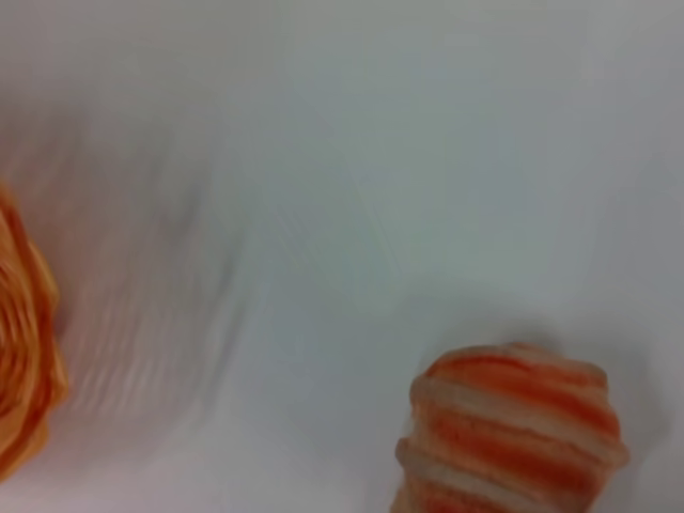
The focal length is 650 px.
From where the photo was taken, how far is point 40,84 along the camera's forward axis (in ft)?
0.815

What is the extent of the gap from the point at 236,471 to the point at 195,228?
8.4cm

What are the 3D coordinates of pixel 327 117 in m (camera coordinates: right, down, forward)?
(-0.008, -0.051, 0.232)

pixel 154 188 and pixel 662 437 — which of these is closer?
pixel 662 437

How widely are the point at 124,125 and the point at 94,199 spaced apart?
0.030 m

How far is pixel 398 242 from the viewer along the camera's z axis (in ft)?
0.724

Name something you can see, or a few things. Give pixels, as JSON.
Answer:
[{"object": "striped long bread", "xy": [513, 428]}, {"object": "basket", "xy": [21, 353]}]

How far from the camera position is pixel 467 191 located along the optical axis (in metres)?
0.221

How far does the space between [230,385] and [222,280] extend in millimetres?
36

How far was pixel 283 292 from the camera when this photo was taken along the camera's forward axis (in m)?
0.222

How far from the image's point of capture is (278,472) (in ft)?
0.693

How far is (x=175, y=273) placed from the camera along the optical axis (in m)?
0.228

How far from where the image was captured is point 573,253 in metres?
0.213

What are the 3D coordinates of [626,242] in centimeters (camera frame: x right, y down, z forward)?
(9.0, -0.5, 21.2)

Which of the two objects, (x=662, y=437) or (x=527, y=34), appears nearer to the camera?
(x=662, y=437)

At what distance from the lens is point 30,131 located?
0.245 metres

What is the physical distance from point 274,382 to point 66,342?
2.96 inches
